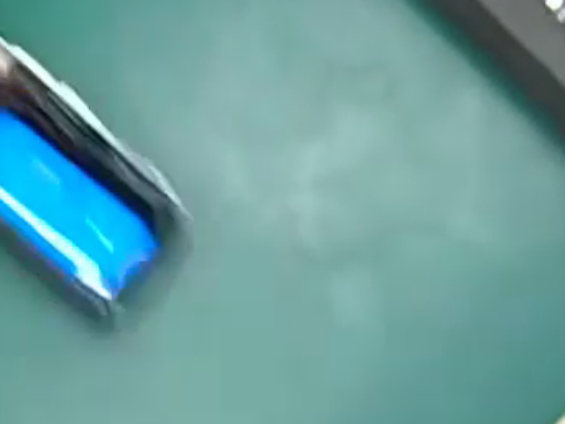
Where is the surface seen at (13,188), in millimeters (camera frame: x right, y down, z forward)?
(-93, -8, 354)

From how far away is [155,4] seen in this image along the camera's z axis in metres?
0.400

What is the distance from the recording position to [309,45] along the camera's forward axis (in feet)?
1.303

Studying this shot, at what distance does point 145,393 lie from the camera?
40.5cm

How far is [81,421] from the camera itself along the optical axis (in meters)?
0.404

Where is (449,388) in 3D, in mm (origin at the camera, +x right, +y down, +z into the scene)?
(63, 67, 399)

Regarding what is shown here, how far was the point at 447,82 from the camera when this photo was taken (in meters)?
0.394

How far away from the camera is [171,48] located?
39.7 centimetres

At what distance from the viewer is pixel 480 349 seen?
40.0 centimetres

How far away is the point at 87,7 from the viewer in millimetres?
396

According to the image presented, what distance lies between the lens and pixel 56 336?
39.7cm
